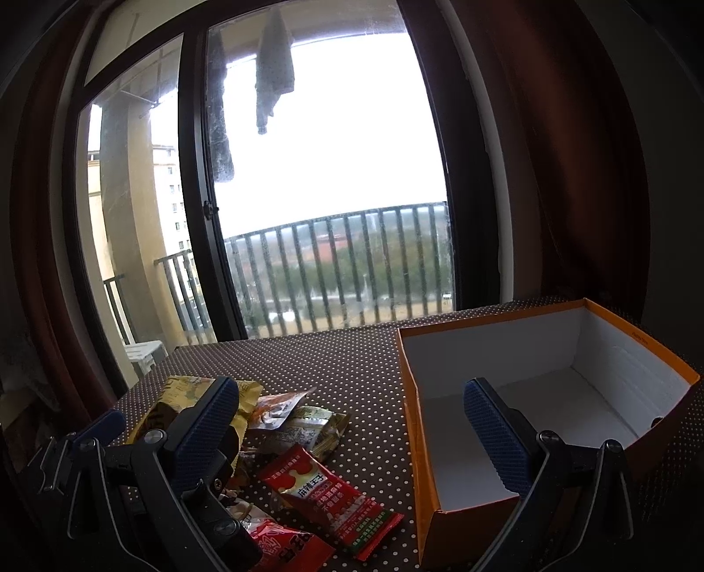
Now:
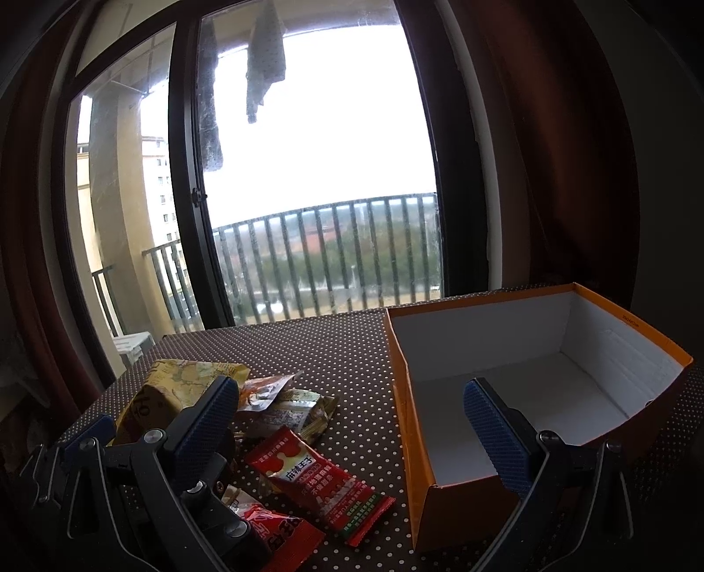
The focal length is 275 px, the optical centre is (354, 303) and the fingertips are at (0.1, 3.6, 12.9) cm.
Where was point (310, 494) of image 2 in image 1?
[321, 511]
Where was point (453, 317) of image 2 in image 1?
[466, 335]
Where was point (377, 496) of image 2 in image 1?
[386, 513]
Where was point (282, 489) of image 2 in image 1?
[294, 505]
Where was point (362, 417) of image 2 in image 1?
[373, 435]
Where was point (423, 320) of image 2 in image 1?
[435, 340]
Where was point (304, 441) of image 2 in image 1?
[316, 459]
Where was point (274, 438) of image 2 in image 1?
[286, 456]
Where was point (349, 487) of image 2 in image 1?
[359, 504]
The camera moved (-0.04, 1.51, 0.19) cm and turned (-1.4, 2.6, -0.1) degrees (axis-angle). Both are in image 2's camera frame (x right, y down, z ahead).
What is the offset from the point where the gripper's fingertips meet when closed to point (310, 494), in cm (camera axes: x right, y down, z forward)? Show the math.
Same point in image 1: (321, 511)
Lens distortion: too large to triangulate
Depth ≈ 19.0 cm
Right of the camera ≈ -3.7 cm
Down from the camera ≈ 16.3 cm
Offset = (right, down, depth) − fingertips = (-3.7, 16.3, 19.0) − (0.1, 3.6, 12.9) = (-3.8, 12.7, 6.1) cm
Is that point where the fingertips would close? no
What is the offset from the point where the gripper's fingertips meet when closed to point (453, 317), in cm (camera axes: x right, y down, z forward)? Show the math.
Same point in image 1: (466, 335)
Lens distortion: too large to triangulate
Depth ≈ 32.0 cm
Right of the camera ≈ 12.1 cm
Down from the camera ≈ 1.7 cm
Offset = (right, down, depth) − fingertips = (12.1, 1.7, 32.0) − (0.1, 3.6, 12.9) = (12.0, -1.9, 19.1) cm
Is that point where the fingertips would close? no
